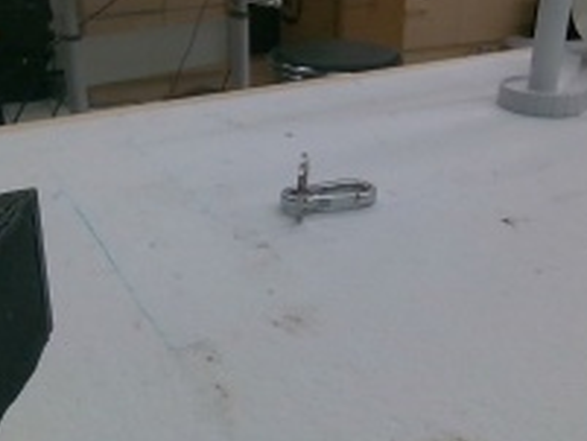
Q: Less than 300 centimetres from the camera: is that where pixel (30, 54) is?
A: Yes
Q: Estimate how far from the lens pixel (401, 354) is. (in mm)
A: 213 millimetres
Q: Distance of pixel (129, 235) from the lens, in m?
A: 0.281 metres
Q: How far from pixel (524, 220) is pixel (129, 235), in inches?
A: 7.1 inches
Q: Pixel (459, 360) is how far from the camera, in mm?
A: 210 millimetres
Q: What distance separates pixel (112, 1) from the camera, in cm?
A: 197.3 centimetres
